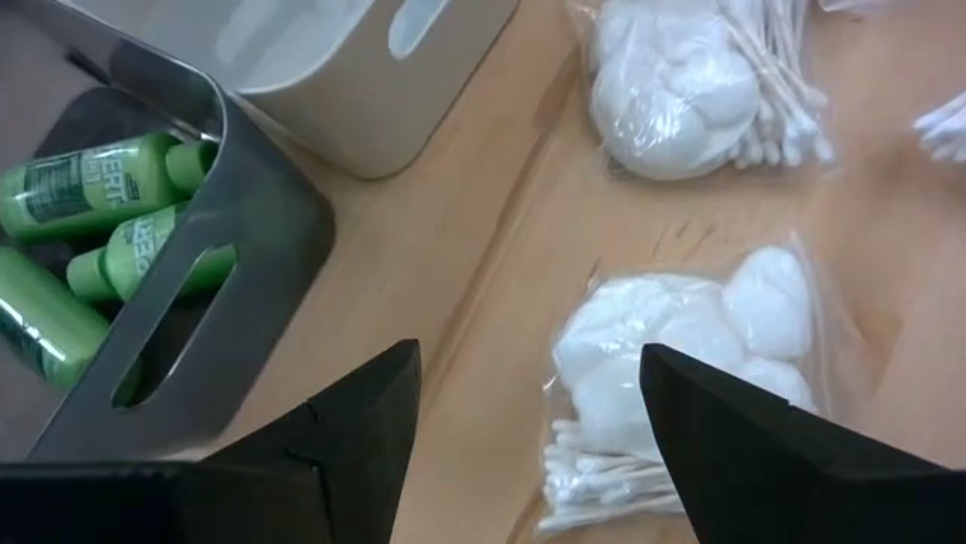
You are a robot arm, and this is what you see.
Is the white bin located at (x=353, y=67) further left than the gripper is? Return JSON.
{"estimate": true}

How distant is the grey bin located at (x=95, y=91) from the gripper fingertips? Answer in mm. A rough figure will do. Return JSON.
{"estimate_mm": 282}

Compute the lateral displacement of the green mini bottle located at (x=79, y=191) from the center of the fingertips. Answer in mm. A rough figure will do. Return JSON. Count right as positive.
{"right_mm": -182}

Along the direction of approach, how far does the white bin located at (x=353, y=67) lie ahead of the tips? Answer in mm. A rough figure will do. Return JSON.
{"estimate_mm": 57}

